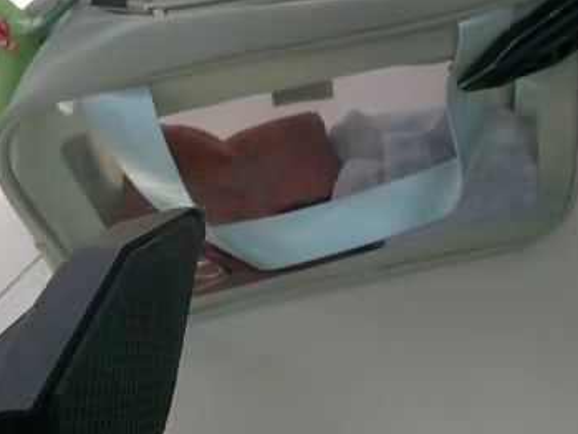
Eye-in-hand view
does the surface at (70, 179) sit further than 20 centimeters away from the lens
Yep.
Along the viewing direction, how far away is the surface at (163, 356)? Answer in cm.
Its depth is about 8.5 centimeters.
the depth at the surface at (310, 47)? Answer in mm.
Depth: 242 millimeters.
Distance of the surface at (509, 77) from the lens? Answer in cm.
I'd estimate 25.8 centimeters.
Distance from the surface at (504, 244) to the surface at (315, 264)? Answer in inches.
Just about 3.8 inches.
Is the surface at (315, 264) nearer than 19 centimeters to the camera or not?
Nope.
